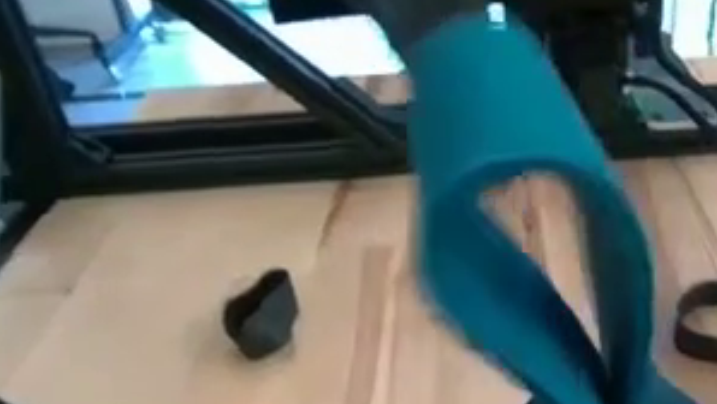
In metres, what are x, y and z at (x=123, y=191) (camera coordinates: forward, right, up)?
(0.562, -0.149, 0.006)

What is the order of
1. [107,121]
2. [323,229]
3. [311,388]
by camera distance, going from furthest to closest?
[107,121]
[323,229]
[311,388]

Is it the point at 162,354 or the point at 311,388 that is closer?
the point at 311,388

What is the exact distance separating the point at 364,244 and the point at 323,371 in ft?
0.35

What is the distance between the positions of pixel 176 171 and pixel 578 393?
1.648 ft

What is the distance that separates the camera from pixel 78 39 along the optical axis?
340.4cm

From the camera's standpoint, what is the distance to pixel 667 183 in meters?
0.47

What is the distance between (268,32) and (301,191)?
10.1 cm

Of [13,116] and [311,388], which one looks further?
[13,116]

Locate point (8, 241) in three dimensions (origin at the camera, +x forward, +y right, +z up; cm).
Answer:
(52.6, -20.5, -2.6)

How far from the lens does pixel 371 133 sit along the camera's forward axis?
527 millimetres

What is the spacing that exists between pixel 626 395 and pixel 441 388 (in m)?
0.28

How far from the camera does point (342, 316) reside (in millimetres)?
410

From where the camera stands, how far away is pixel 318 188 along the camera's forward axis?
1.752 feet

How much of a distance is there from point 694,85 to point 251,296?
0.32 metres

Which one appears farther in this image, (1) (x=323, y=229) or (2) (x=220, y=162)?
(2) (x=220, y=162)

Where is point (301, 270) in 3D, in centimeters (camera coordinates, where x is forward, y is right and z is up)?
(45.2, -2.9, -3.9)

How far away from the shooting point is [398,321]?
39.9cm

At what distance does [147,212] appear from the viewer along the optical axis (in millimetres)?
537

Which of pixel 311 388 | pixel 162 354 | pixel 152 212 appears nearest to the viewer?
pixel 311 388

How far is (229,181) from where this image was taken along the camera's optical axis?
0.55 m

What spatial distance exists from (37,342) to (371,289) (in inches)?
6.61

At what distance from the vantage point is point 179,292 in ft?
1.48
